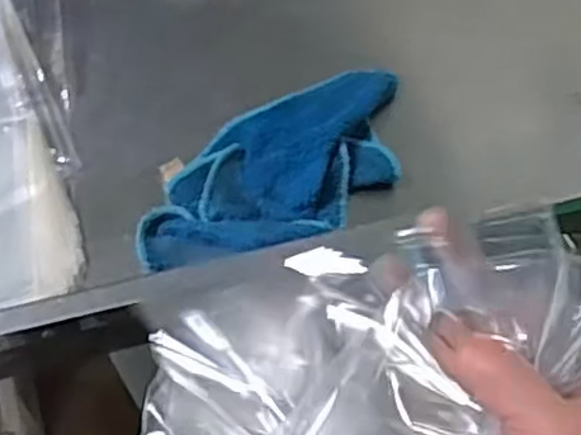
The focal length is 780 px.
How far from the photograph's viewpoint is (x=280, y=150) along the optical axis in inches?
25.38

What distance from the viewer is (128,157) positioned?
0.674 metres

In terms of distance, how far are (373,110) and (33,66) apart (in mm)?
305

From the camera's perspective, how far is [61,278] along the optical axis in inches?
22.84

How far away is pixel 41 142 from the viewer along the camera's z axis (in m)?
0.644

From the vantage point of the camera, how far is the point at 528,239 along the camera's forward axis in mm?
308

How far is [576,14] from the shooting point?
34.21 inches

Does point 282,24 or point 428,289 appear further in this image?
point 282,24

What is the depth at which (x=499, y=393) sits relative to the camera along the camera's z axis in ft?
0.952

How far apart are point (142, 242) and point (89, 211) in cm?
6.0

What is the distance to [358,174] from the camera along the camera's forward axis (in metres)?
0.649

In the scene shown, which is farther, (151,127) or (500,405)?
(151,127)

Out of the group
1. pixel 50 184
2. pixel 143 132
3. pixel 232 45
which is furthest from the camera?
pixel 232 45

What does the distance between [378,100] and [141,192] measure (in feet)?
0.725

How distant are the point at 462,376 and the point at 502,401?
0.051 ft

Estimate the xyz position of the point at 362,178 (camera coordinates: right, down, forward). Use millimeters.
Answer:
(57, -33, 649)

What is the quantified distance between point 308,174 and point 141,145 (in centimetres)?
16.0

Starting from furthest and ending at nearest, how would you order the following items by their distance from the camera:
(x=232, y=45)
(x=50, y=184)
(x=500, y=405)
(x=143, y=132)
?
(x=232, y=45) → (x=143, y=132) → (x=50, y=184) → (x=500, y=405)

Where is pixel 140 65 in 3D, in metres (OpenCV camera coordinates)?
(-0.144, -0.146, 0.729)

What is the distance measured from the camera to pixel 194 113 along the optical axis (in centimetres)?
72.0

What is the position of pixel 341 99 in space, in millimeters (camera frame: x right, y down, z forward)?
(43, -102, 677)

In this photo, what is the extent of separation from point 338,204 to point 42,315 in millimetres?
248

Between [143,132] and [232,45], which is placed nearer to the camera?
[143,132]
